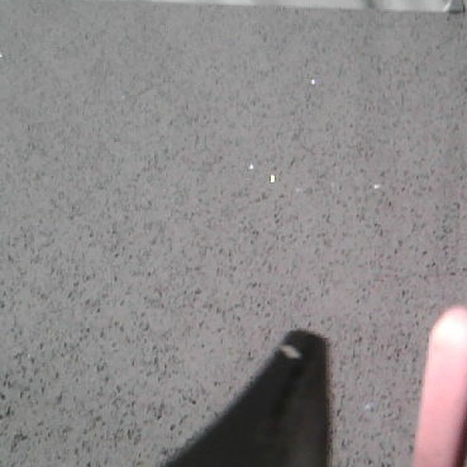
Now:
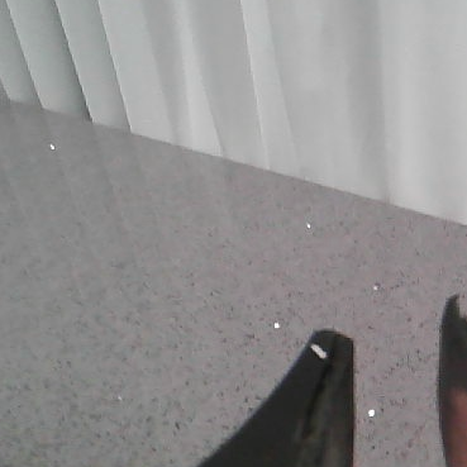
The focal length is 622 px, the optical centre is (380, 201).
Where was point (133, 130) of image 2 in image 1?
out of view
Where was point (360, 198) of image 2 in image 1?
[108, 2]
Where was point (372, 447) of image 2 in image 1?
[116, 257]
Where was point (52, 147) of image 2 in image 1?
out of view
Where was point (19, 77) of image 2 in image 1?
out of view
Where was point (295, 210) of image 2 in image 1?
[35, 34]
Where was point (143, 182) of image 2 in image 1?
out of view
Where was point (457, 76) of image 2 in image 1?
out of view
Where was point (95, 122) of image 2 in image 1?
out of view
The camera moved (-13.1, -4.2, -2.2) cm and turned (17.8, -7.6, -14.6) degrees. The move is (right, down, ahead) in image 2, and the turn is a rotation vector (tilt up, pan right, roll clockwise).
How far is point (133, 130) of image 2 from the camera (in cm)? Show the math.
Match in image 1: out of view, so can't triangulate
Estimated depth ~ 96.3 cm
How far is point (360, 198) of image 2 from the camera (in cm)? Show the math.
Match in image 1: (108, 2)
Lens distortion: small
Without the rotation = (108, 2) rotated by (-17.8, 7.6, 14.6) degrees = (243, 159)
Parallax in x = 243 - 360 = -117 px
Pixels from centre = 243 - 380 = -137 px
Depth = (focal length * move right - pixels from centre * move ahead) / parallax = (622 * (-13.1) - (-137) * (-2.2)) / (-117) = (-8148.2 - 301.4) / (-117) = -8449.6 / (-117) = 72.2 cm
